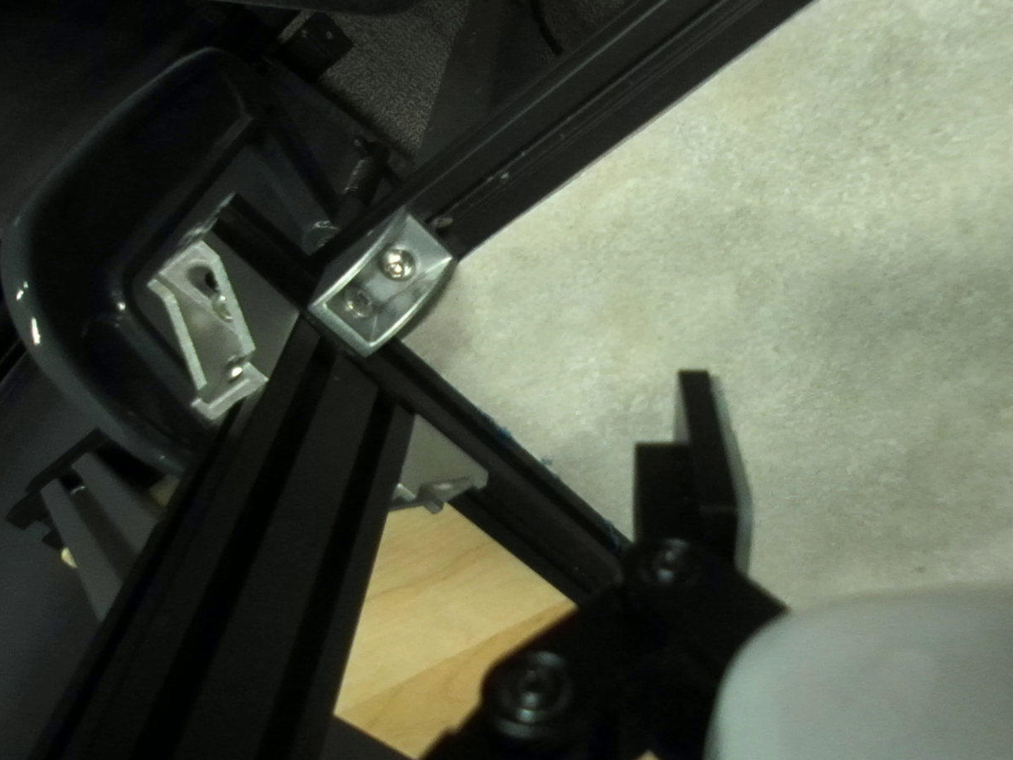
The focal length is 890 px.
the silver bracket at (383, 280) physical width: 2.3 cm
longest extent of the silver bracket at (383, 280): 3.4 cm
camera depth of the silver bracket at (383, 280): 22.6 cm
